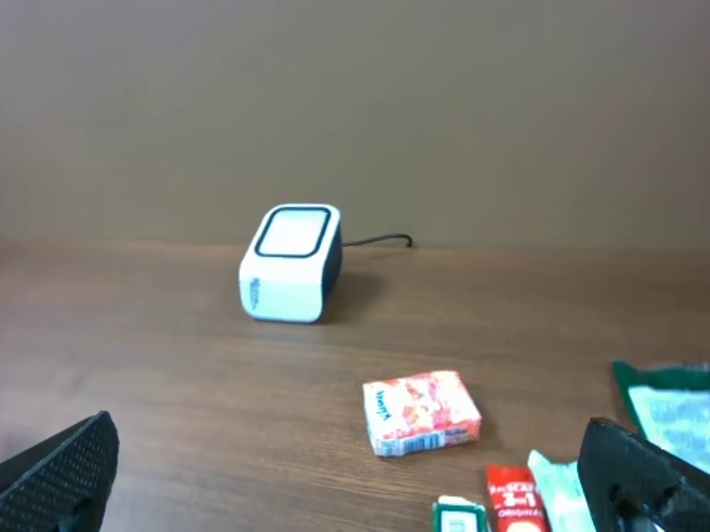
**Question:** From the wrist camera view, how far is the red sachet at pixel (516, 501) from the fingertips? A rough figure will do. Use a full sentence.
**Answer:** The distance separating the red sachet at pixel (516, 501) from the fingertips is 23 centimeters.

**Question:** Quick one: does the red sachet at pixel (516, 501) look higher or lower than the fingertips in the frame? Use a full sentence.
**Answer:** In the frame, the red sachet at pixel (516, 501) appears lower than the fingertips.

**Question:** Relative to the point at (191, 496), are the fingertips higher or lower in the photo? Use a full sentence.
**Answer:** In the photo, the fingertips appear higher than the point at (191, 496).

